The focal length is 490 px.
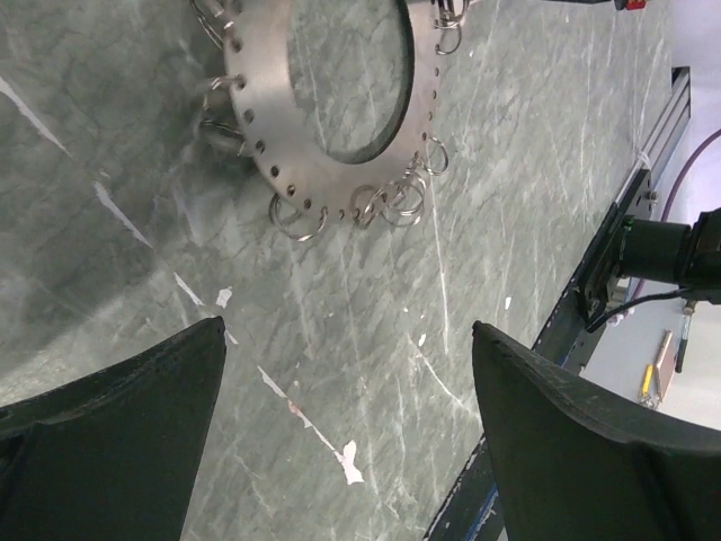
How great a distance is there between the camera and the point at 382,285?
263mm

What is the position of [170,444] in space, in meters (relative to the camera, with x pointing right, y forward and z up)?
(-0.042, 0.108, -0.039)

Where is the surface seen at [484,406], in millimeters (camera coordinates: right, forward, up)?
(34, 130, -37)

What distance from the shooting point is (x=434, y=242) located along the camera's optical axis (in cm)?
29.0

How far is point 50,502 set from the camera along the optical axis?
6.8 centimetres

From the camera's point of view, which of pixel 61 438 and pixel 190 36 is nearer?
pixel 61 438

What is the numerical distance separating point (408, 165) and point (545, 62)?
170mm

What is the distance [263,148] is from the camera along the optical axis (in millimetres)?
195

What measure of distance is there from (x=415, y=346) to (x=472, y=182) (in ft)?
0.359

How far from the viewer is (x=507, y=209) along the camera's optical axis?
347 millimetres

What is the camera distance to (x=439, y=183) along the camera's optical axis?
284mm

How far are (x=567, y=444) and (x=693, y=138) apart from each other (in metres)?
0.784

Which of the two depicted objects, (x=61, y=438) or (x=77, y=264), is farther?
(x=77, y=264)

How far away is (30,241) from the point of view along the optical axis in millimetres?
145

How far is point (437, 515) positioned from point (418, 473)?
0.185ft

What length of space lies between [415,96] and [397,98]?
14mm

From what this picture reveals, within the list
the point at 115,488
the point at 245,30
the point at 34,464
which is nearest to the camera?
the point at 34,464

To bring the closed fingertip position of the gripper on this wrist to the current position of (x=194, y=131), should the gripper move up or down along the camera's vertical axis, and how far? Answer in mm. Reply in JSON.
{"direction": "up", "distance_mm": 68}

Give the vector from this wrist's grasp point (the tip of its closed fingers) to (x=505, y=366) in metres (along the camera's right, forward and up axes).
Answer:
(0.037, -0.037, -0.004)

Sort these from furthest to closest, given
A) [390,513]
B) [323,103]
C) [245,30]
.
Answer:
[390,513] > [323,103] > [245,30]

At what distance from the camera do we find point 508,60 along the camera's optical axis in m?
0.314

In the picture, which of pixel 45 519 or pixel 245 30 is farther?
pixel 245 30

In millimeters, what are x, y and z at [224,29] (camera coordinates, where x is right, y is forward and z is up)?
(-49, 176, 87)

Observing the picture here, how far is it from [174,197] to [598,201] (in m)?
0.427

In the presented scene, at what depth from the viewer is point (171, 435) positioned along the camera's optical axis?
0.358ft

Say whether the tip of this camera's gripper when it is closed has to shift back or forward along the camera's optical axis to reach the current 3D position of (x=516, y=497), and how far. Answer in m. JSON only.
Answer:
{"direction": "back", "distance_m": 0.045}

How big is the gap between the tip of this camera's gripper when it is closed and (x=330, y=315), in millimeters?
90
